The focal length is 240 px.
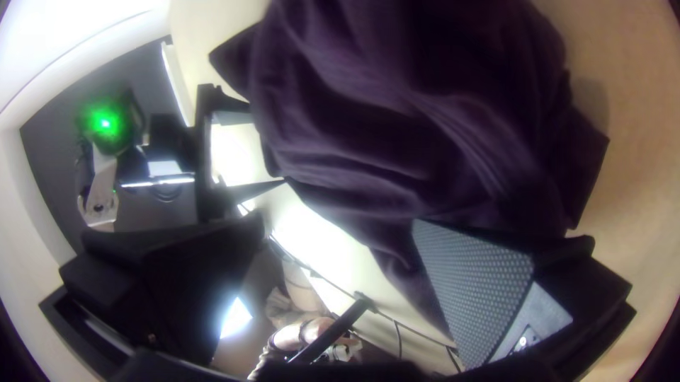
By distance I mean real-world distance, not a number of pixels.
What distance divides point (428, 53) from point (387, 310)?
1.299 ft

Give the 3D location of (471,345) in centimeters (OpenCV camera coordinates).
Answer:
(4.1, 5.7, 5.1)

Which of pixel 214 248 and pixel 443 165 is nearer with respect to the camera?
pixel 214 248

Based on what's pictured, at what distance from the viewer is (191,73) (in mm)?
518

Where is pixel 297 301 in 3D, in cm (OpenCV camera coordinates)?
(-40.0, 130.3, 197.5)

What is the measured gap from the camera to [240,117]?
10.99 inches

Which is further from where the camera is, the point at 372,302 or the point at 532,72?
the point at 372,302

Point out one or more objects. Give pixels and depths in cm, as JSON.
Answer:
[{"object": "shirt", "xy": [426, 134], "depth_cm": 12.4}]

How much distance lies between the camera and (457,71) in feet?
0.316

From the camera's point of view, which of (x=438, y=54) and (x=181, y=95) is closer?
(x=438, y=54)

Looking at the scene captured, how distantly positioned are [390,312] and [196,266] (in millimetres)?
393

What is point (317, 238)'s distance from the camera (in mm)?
395

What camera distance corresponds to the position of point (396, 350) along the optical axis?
0.480 m

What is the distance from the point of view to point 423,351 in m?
0.361

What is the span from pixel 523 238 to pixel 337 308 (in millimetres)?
679

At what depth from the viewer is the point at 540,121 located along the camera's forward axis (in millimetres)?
83

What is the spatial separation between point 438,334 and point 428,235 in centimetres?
32.7

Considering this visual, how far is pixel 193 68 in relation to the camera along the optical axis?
1.609 feet
